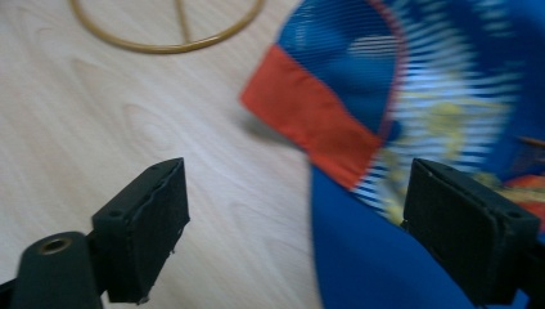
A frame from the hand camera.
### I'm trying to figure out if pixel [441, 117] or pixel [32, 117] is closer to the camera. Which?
pixel [441, 117]

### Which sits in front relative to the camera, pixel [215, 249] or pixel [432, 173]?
pixel [432, 173]

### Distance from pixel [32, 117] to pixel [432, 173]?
9 in

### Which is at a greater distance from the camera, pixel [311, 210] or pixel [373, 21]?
pixel [311, 210]

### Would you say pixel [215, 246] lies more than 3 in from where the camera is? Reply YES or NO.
YES

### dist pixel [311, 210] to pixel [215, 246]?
2 in

